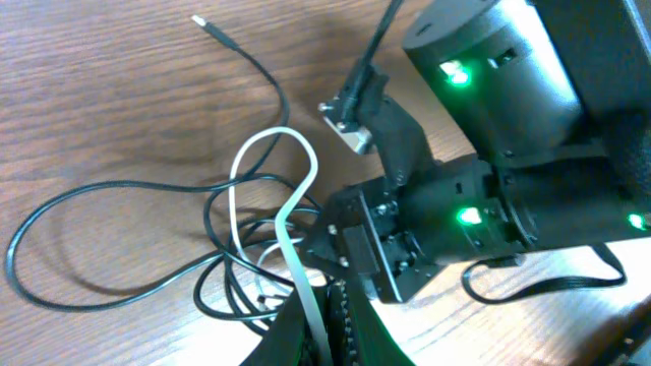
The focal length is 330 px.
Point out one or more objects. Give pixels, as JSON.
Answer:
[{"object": "white cable", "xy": [296, 269]}]

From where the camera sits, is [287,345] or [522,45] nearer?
[287,345]

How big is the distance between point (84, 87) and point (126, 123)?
0.149ft

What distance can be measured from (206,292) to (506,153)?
0.246 m

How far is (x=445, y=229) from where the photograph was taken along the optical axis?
164 mm

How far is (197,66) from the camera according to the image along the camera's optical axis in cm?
30.9

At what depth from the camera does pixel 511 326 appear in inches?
13.41

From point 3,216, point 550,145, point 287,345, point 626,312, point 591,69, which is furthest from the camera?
point 626,312

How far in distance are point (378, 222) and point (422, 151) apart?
0.185 ft

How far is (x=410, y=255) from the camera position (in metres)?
0.183

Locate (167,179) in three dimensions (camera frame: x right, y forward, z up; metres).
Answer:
(-0.138, 0.281, 0.004)

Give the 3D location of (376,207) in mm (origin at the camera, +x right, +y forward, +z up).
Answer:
(26, 180, -13)

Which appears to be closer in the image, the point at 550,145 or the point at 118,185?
the point at 550,145

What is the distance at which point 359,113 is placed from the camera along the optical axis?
0.652 ft

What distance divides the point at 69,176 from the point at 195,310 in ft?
0.485

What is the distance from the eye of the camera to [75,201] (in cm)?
25.9

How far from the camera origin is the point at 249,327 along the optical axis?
0.273m

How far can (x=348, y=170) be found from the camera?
1.077 ft
